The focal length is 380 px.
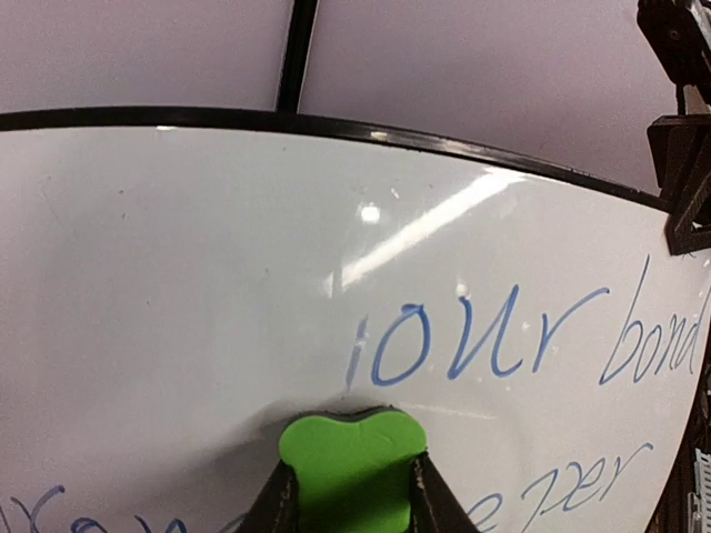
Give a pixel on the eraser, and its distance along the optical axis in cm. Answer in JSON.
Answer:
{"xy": [350, 460], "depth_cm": 8.4}

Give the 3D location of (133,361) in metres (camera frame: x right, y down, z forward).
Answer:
(-0.056, 0.025, 0.088)

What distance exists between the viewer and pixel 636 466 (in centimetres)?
13.9

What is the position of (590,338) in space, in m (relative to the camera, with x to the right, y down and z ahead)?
(0.093, 0.027, 0.123)

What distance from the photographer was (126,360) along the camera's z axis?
8.8cm

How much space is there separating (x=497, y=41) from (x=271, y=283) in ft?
1.862

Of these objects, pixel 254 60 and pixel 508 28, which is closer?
pixel 508 28

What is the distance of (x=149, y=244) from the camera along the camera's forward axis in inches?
3.50

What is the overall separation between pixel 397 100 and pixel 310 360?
1.947 ft

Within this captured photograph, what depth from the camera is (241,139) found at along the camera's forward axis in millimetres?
93

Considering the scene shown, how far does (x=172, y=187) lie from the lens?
0.090 m

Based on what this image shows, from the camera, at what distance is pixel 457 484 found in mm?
113

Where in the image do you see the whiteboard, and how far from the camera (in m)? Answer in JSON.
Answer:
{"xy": [167, 279], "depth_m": 0.090}

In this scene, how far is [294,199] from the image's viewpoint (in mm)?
97

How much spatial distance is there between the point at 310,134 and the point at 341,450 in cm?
8.0

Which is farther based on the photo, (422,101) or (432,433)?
(422,101)

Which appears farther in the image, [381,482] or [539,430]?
[539,430]

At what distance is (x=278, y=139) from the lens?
0.312 feet

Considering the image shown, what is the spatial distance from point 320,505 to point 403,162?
0.093 metres
